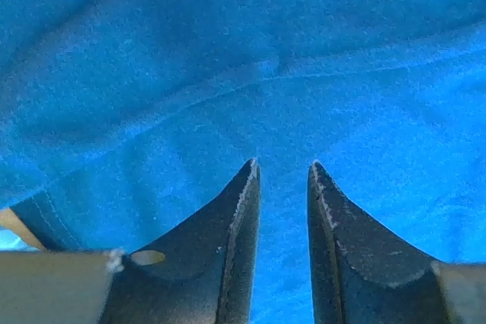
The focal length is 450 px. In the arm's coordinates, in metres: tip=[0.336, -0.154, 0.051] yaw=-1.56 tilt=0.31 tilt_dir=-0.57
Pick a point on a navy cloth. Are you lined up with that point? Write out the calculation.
Navy cloth: at (131, 22)
Where the gripper would land: (266, 103)
Gap right in the picture ~ -0.045 m
Gap up in the picture ~ 0.038 m
Picture right, in the arm's axes = (cos(yaw), sin(yaw)) = (cos(-1.56), sin(-1.56)) = (0.011, -1.000)
Picture up, in the arm's axes = (-sin(yaw), cos(yaw)) = (1.000, 0.011)
Move = gap right * picture right + gap up * picture up = -0.045 * (0.011, -1.000) + 0.038 * (1.000, 0.011) = (0.038, 0.045) m
Target = tip + move = (0.336, -0.154) + (0.038, 0.045) = (0.374, -0.109) m
Length of the move = sqrt(0.038**2 + 0.045**2) = 0.059 m
Lined up (within 0.02 m)? 0.059 >= 0.02, so no
